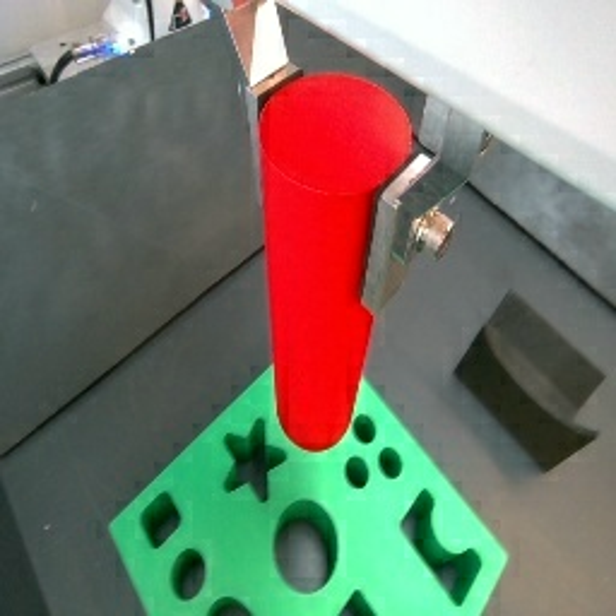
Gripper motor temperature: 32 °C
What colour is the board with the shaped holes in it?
The board with the shaped holes is green.
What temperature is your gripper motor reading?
My gripper motor is reading 32 °C.
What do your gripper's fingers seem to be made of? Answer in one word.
Metal
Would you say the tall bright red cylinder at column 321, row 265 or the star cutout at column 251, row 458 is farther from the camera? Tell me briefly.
The star cutout, it's more distant.
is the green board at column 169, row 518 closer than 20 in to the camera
Yes
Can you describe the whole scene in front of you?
My gripper is holding a long red cylinder above a green board with holes of various shapes, including a star and several rounded ones. The board sits on a dark grey surface, with a dark block with a curved side to the right. A grey panel stands on the left, and some equipment with a bluish light is visible in the top left corner.
